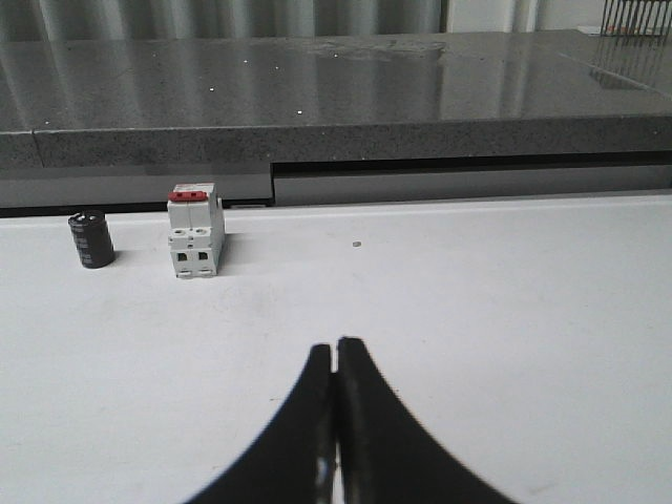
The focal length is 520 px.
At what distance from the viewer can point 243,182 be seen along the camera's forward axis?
578mm

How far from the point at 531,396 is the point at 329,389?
11.34 inches

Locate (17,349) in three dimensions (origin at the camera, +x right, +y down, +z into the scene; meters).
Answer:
(-0.232, 0.080, 0.383)

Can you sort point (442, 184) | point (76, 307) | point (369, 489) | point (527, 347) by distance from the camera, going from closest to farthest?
point (369, 489) < point (527, 347) < point (76, 307) < point (442, 184)

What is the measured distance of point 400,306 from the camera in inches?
16.64

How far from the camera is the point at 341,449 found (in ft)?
0.308

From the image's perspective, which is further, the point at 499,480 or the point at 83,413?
the point at 83,413

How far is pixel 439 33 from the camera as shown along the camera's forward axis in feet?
3.564

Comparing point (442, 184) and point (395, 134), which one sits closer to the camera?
point (395, 134)

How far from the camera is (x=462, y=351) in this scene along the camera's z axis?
0.375 m

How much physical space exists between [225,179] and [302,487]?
53.4cm

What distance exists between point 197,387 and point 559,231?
1.253ft

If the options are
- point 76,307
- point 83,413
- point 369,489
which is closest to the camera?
point 369,489

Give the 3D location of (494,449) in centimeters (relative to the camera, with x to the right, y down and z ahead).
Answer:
(9.3, 12.1, 30.1)

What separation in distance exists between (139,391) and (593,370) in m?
0.307

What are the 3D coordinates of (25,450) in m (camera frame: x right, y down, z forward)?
(-0.180, 0.124, 0.305)

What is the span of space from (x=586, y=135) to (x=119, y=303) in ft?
1.602

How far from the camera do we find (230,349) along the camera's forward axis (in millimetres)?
381

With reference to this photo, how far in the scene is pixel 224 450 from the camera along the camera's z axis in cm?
30.4

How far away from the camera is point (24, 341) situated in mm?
390

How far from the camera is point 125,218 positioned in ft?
1.849

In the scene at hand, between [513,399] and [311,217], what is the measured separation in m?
0.295

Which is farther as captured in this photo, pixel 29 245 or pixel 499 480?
pixel 29 245
